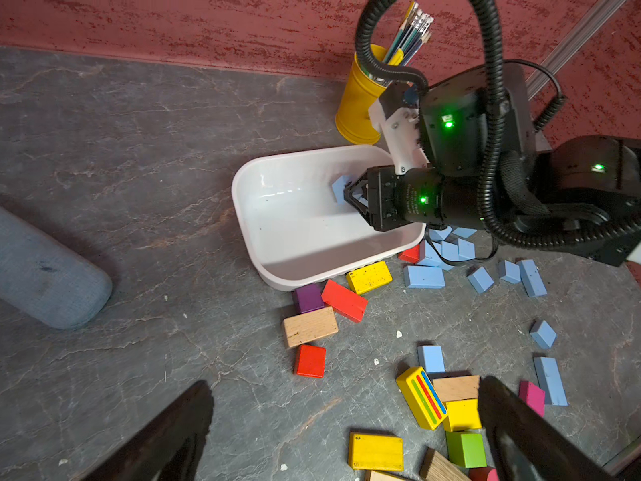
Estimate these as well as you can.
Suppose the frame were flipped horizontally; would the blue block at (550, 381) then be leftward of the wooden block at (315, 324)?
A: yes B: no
A
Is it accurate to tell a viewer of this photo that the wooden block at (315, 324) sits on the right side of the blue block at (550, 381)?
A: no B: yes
A
